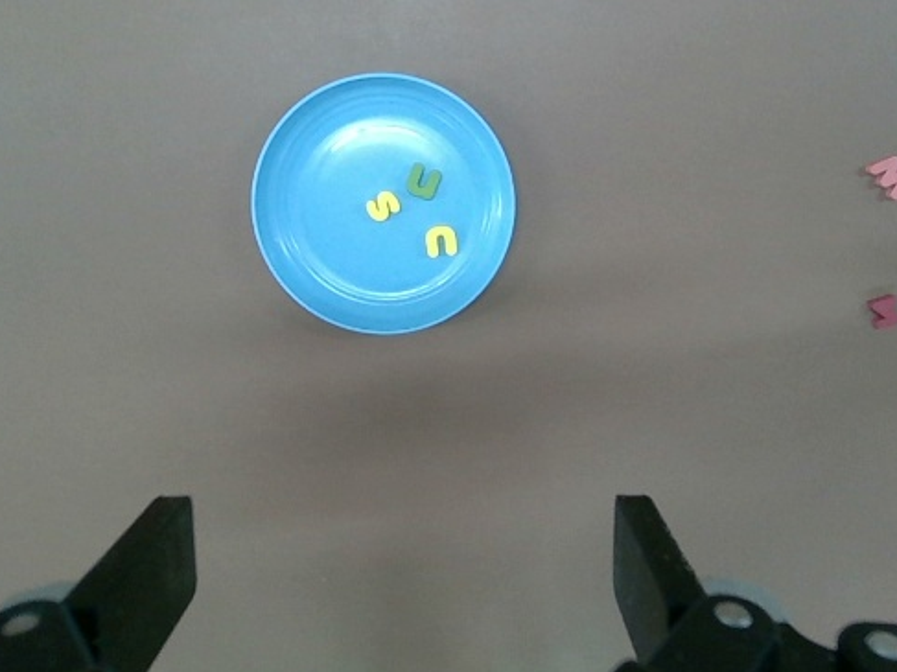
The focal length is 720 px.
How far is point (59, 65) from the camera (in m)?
0.534
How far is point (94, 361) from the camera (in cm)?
57.0
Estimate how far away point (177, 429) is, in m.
0.581
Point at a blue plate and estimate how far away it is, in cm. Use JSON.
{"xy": [382, 197], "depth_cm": 55.1}
